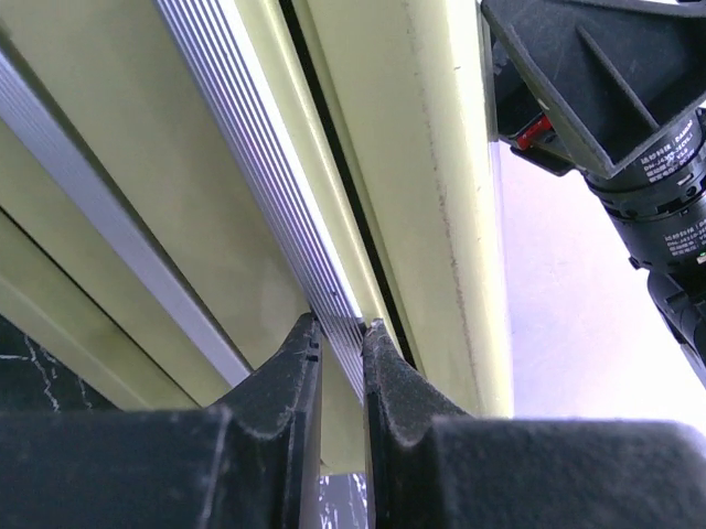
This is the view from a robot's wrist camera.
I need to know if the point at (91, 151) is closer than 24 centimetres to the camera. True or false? true
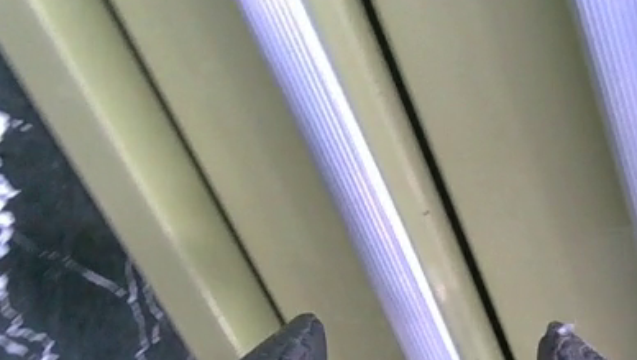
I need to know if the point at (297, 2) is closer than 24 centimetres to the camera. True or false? true
